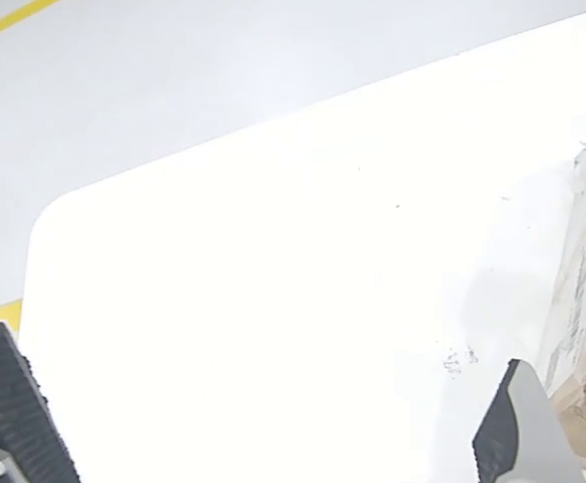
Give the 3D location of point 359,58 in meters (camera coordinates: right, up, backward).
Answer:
(0.176, 0.481, -1.418)

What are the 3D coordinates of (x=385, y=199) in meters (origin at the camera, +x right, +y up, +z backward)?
(0.078, 0.034, -0.429)

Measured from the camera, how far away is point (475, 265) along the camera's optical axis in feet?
1.235

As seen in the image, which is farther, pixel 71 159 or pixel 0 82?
pixel 0 82

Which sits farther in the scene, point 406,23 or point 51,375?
point 406,23

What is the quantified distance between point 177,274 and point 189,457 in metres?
0.171

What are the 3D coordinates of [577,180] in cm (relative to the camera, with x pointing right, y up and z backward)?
(21.5, 4.5, -38.7)

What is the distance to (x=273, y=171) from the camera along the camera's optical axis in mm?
480

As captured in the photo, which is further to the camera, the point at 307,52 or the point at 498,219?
the point at 307,52

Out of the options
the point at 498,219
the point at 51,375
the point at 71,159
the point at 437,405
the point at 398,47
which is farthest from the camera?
the point at 71,159

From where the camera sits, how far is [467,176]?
0.417 m

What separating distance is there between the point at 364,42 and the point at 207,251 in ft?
3.787

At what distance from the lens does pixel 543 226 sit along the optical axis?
0.377m

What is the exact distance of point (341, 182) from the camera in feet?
1.481

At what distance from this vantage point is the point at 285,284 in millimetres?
415

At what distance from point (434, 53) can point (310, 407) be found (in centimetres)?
120.9

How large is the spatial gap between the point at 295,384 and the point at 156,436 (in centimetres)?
12.6

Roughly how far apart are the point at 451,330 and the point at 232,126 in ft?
3.821

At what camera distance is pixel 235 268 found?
438mm

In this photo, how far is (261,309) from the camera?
1.346ft

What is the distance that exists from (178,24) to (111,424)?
63.59 inches

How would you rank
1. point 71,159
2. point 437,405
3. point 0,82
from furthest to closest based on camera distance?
point 0,82 > point 71,159 > point 437,405

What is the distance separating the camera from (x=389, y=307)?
379 mm
